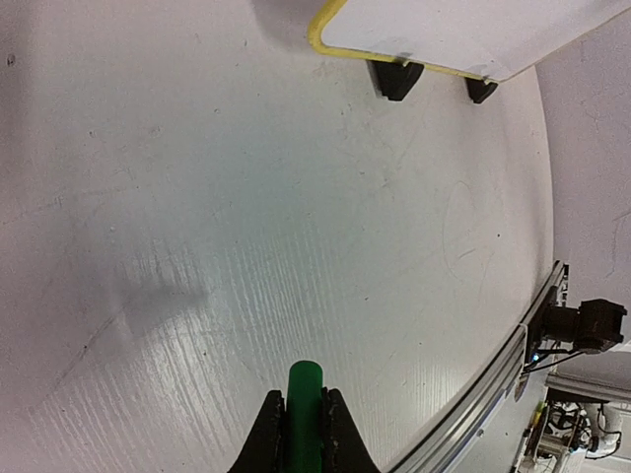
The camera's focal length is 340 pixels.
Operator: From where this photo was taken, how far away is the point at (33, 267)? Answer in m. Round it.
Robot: 0.10 metres
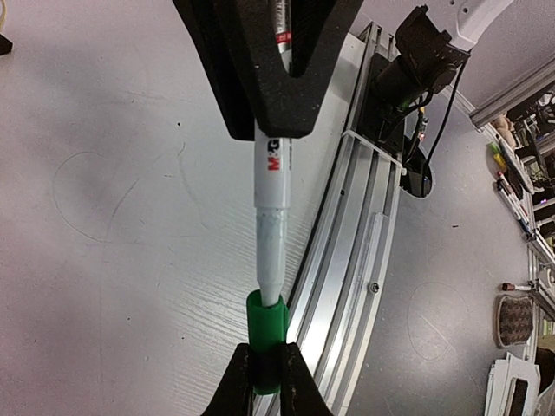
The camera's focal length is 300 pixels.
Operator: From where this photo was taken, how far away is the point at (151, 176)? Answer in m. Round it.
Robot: 0.25 metres
